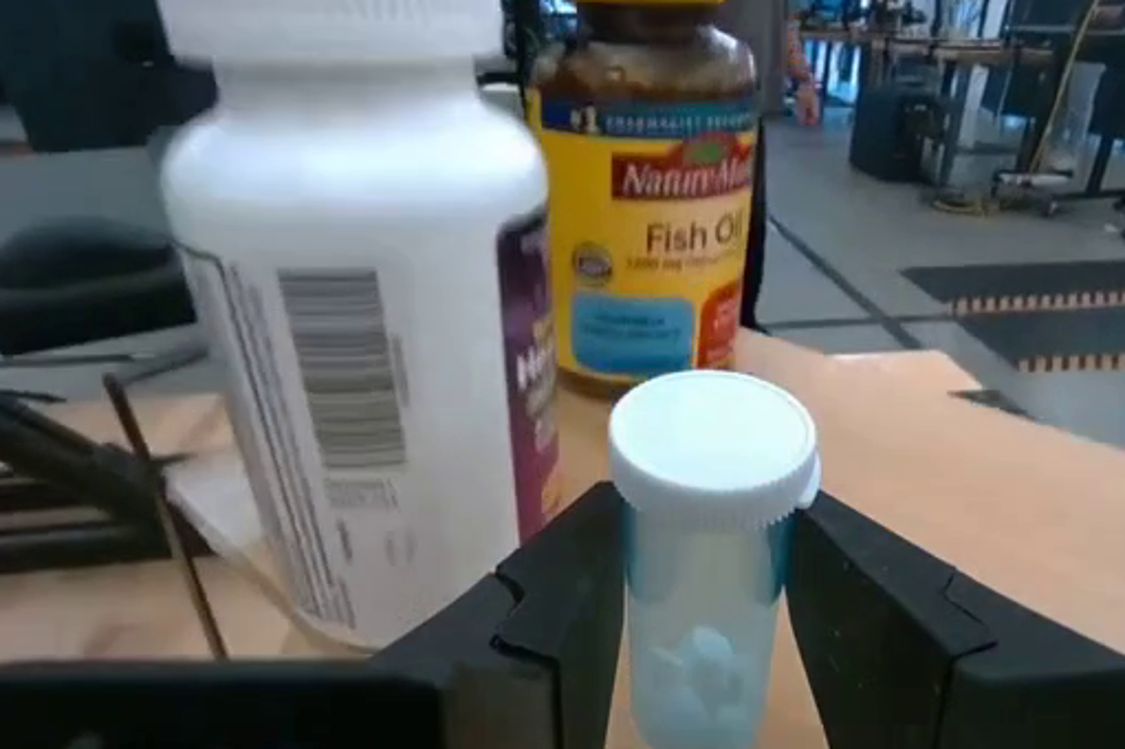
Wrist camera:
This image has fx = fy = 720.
how far is it the white cap at <714, 443> to the white bottle at <355, 181>
In centimetres, please. Format: JSON

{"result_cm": 6.5}

Any idea how wide the white cap at <714, 443> is? In centimetres, please. Format: JSON

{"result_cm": 2.7}

